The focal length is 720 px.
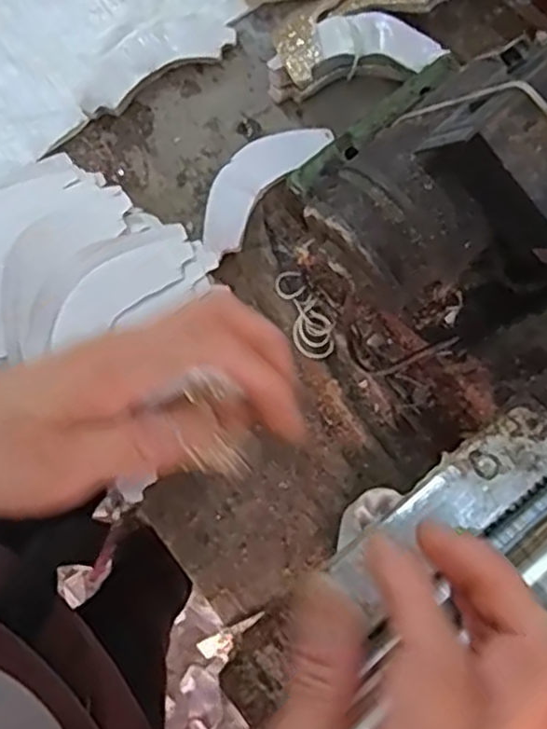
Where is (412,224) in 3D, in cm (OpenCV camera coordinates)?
(7.5, -7.6, 38.4)

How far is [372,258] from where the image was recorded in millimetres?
387

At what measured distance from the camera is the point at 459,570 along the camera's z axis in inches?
9.05

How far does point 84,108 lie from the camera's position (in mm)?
514

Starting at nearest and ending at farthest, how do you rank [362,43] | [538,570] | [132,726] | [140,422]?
[140,422] < [538,570] < [132,726] < [362,43]

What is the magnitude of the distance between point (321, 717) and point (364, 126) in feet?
1.24

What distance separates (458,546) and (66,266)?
1.090 feet

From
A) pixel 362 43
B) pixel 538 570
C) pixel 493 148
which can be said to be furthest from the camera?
pixel 362 43

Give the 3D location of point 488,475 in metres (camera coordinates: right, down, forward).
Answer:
(0.094, 0.047, 0.330)

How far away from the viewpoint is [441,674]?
0.670ft

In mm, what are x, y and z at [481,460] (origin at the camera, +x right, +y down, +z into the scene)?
(91, 41, 332)

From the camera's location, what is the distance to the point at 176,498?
535 mm

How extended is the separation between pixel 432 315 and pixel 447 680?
297 mm

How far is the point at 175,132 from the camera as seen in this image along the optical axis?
21.61 inches

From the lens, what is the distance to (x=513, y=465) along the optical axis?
0.33 meters

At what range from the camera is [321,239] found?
0.42 metres

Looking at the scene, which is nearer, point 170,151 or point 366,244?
point 366,244

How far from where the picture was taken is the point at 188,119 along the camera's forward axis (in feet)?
1.80

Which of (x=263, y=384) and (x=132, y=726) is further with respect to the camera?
(x=132, y=726)

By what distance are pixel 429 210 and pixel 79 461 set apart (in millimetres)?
238

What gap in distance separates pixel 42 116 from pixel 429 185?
0.33 m

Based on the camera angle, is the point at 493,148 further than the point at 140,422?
Yes

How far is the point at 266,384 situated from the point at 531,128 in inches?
7.45
